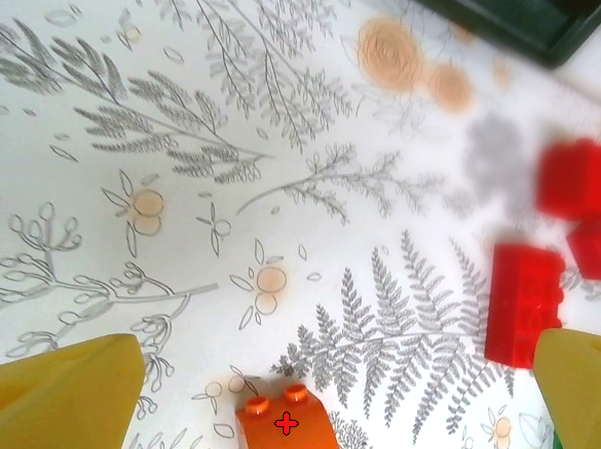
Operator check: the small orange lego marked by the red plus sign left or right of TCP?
left
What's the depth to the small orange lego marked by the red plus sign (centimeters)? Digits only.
14.8
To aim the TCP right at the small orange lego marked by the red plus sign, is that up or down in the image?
down
